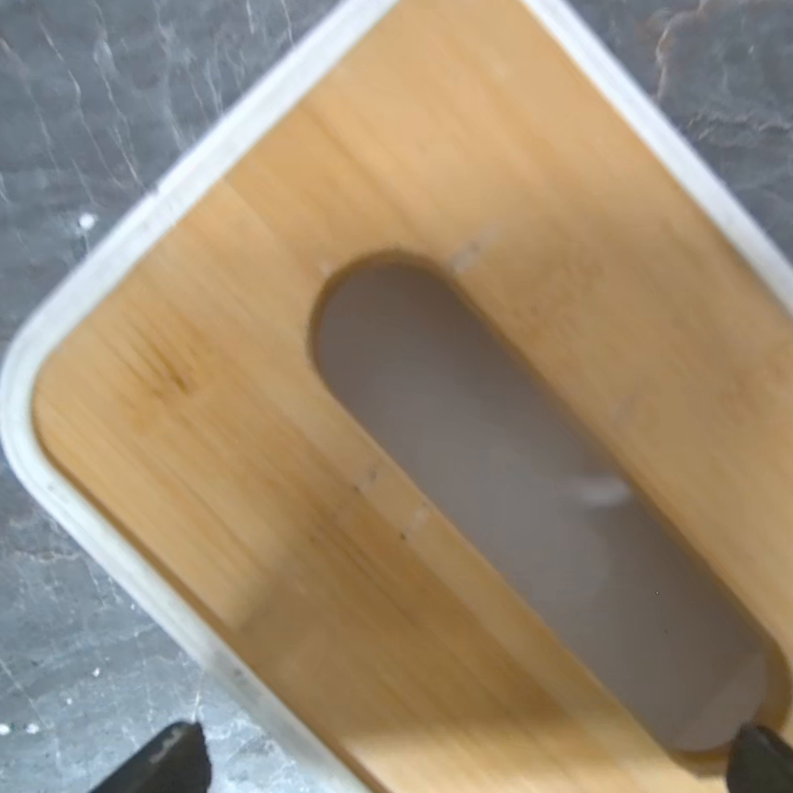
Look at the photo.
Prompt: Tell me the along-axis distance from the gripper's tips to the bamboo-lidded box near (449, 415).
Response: 8 centimeters.

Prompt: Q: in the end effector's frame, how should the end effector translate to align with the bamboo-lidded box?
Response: 1 centimeter to the left, then 2 centimeters up.

